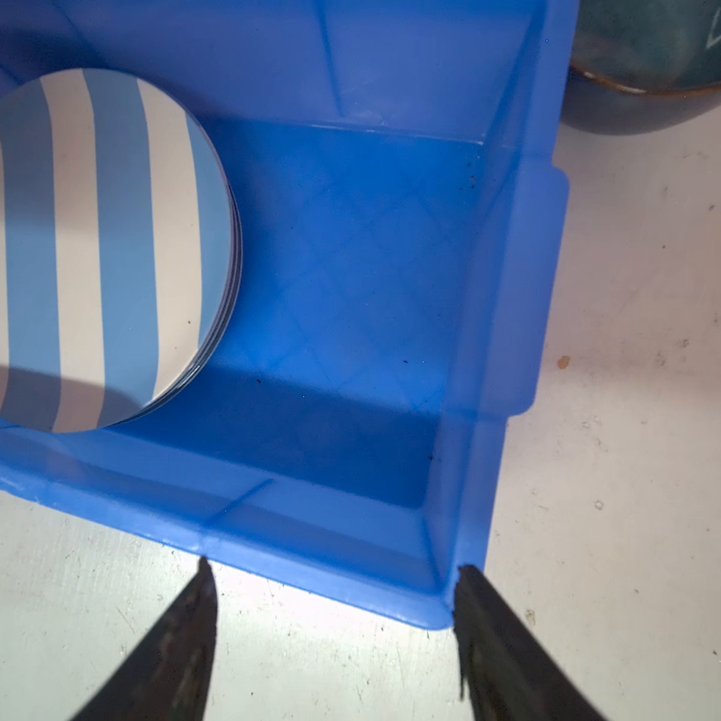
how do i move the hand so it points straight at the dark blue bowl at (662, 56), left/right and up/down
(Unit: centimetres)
19.8 cm to the right, then 13.0 cm up
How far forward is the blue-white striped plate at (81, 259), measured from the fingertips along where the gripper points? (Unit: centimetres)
about 18.2 cm
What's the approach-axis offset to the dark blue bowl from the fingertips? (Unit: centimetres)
about 22.7 cm
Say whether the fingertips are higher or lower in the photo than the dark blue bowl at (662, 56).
lower
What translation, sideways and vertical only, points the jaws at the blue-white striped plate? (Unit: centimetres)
15.0 cm to the left, then 2.8 cm up
